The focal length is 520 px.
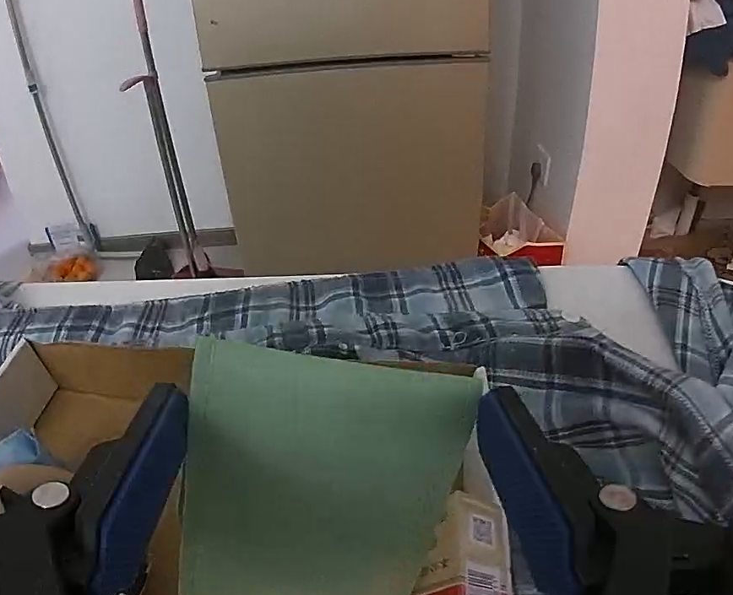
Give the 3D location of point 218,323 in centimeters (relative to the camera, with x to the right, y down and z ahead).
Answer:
(-9.1, 1.7, 31.3)

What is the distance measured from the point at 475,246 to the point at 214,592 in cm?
104.3

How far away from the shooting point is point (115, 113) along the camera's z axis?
4.449 feet

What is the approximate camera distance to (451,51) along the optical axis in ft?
2.751

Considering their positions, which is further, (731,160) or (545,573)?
(731,160)

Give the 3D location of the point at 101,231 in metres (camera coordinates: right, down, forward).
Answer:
(-0.918, -0.219, 1.630)

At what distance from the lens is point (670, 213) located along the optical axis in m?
1.615

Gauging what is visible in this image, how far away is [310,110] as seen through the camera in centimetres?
89.6

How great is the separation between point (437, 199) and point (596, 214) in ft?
1.476

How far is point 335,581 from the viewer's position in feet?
0.424

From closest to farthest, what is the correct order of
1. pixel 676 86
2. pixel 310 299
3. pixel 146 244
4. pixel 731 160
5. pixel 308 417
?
pixel 308 417
pixel 310 299
pixel 676 86
pixel 731 160
pixel 146 244

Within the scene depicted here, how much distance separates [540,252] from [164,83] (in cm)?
112.3

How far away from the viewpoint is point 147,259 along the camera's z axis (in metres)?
1.601

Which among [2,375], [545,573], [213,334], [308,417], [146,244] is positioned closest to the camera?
[545,573]

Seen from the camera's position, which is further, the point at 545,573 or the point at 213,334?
the point at 213,334

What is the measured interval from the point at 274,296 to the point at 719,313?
292 mm

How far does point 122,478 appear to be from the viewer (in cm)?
8.0

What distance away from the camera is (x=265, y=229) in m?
1.062

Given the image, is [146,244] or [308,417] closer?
[308,417]

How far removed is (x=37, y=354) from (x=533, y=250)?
1.131 meters

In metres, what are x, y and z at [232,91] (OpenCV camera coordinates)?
(-0.240, -0.371, 0.864)

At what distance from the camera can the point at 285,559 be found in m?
0.125

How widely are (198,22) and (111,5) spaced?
64.2 centimetres
